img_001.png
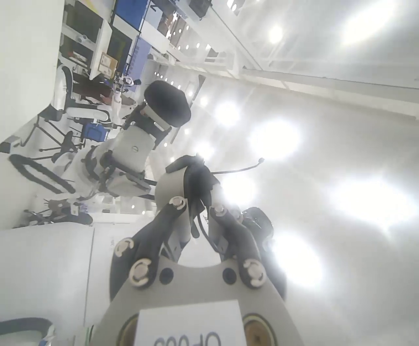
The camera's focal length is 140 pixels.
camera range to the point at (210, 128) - 5.68m
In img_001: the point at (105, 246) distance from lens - 0.35m
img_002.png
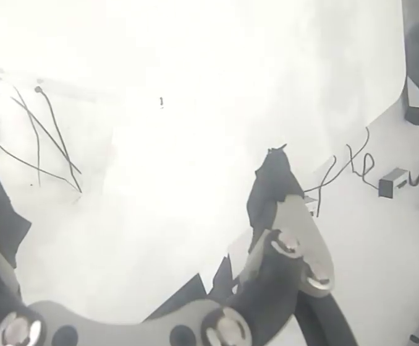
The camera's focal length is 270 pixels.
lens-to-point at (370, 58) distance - 0.53m
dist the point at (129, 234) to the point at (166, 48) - 0.20m
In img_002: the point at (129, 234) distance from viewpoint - 0.28m
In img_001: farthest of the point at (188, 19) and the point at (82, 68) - the point at (188, 19)
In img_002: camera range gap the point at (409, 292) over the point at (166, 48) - 2.83m
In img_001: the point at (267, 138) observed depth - 4.04m
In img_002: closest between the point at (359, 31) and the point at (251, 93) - the point at (251, 93)
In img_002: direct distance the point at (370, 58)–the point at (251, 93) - 0.28m
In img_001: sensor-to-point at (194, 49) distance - 5.82m
